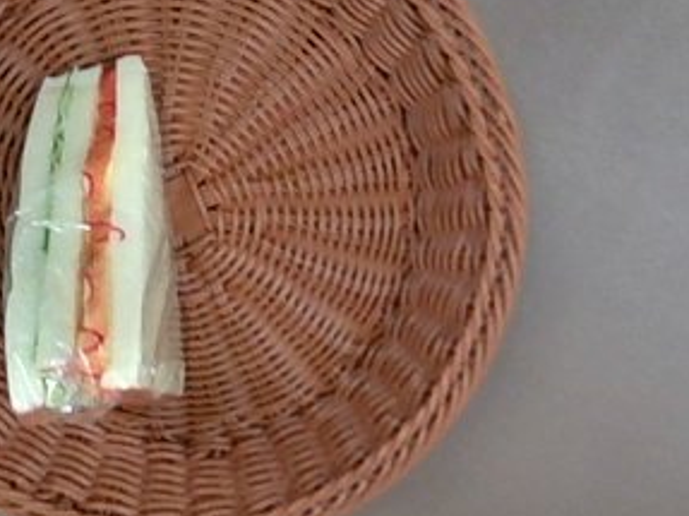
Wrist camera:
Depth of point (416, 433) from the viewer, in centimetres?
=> 39.1 cm
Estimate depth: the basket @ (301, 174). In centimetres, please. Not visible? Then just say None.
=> 40.3 cm
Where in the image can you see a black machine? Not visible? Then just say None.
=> None
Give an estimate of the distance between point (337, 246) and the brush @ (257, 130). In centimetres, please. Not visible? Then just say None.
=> None
